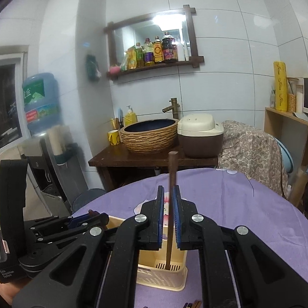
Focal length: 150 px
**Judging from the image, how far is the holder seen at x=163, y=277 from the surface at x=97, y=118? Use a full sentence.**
Measured point to point, the holder seen at x=163, y=277 and the surface at x=97, y=118 are 40.7 inches apart.

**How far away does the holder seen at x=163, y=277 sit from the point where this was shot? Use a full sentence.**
The holder seen at x=163, y=277 appears at a camera distance of 5.7 inches.

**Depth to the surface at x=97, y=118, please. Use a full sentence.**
From the viewpoint of this photo, the surface at x=97, y=118 is 38.9 inches away.

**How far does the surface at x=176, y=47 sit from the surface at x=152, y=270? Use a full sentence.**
As the crow flies, the surface at x=152, y=270 to the surface at x=176, y=47 is 43.8 inches.

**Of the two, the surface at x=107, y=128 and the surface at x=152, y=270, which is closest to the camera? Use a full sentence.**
In this photo, of the surface at x=107, y=128 and the surface at x=152, y=270, the one closer to the camera is the surface at x=152, y=270.

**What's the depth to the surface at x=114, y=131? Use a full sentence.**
The estimated depth of the surface at x=114, y=131 from the camera is 42.9 inches.

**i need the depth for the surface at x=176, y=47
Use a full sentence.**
The distance from the camera to the surface at x=176, y=47 is 31.6 inches.

